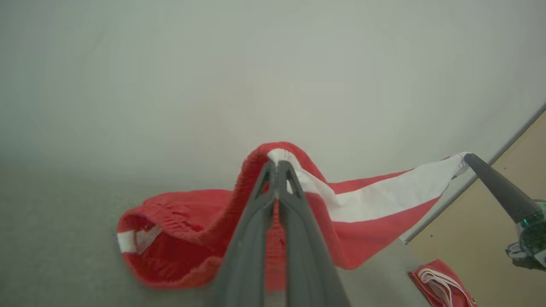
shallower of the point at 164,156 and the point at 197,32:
The point at 197,32
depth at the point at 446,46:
47 centimeters
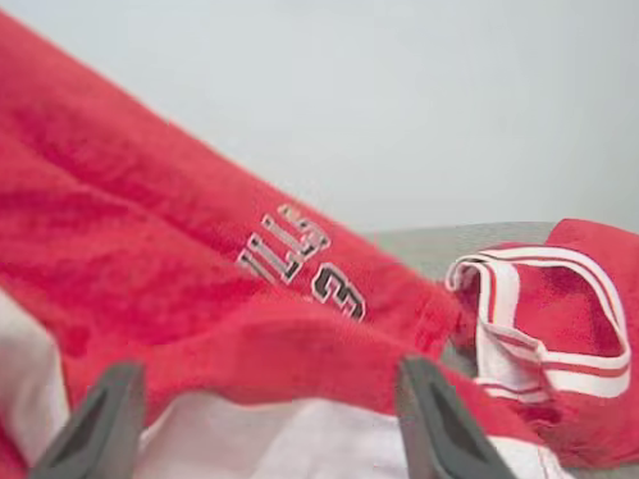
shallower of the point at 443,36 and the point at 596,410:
The point at 596,410
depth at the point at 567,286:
34 centimeters
